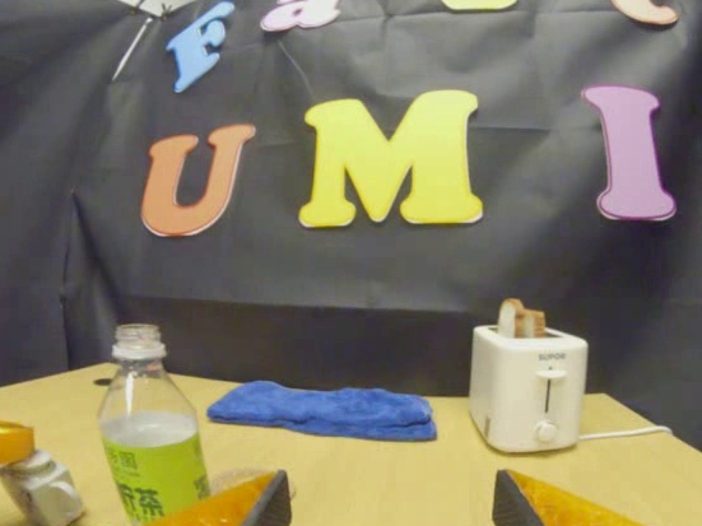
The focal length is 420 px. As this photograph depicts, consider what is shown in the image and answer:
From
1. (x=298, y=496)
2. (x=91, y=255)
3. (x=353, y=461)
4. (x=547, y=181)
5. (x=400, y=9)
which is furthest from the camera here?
(x=91, y=255)

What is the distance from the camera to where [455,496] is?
0.302 metres

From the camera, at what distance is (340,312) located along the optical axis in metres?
0.649

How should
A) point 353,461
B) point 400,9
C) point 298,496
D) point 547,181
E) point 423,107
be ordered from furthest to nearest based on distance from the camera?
1. point 400,9
2. point 423,107
3. point 547,181
4. point 353,461
5. point 298,496

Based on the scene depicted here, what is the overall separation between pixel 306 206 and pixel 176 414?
1.899 feet

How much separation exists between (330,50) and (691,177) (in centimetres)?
77.0

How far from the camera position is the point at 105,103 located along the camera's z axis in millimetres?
1046

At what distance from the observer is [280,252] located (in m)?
0.712

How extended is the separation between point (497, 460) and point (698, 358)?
38.4 centimetres

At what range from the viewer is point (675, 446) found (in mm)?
303

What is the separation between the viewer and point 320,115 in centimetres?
75.9

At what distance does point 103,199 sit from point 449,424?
986 mm

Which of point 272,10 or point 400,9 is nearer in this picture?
point 400,9

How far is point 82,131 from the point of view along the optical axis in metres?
0.974

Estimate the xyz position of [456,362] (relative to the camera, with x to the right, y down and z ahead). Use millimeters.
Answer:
(162, 173, 595)

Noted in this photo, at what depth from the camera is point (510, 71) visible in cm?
64.4

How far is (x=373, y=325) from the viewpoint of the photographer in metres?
0.633

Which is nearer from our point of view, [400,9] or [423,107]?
[423,107]

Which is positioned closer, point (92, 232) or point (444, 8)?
point (444, 8)

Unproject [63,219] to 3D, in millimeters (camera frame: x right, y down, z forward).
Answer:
(-788, -152, 906)

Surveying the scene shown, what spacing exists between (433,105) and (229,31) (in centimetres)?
71.8

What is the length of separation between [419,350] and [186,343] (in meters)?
0.458

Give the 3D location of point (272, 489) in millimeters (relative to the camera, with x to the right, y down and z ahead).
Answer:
(-31, 89, 122)
